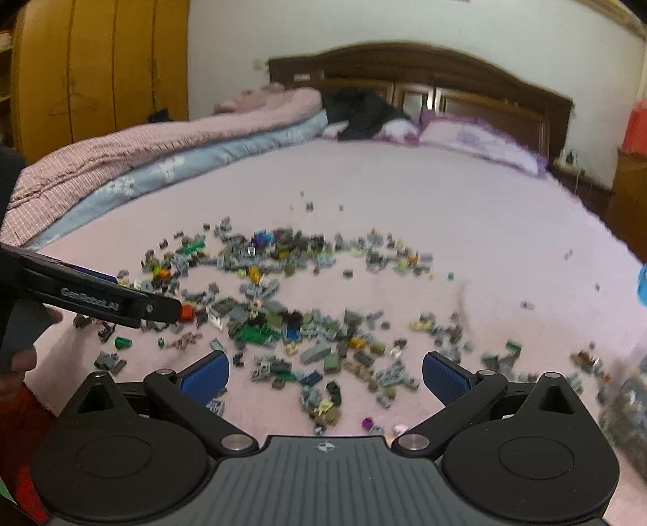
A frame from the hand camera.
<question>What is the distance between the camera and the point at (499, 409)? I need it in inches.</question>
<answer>3.0</answer>
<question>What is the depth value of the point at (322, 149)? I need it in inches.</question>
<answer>37.7</answer>
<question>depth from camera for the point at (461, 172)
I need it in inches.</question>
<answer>35.8</answer>
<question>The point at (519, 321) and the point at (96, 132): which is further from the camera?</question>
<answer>point at (96, 132)</answer>
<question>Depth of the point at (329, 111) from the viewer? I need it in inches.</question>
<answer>57.6</answer>
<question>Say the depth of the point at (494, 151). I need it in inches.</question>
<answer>51.4</answer>
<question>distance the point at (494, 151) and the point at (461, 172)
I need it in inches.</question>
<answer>25.9</answer>
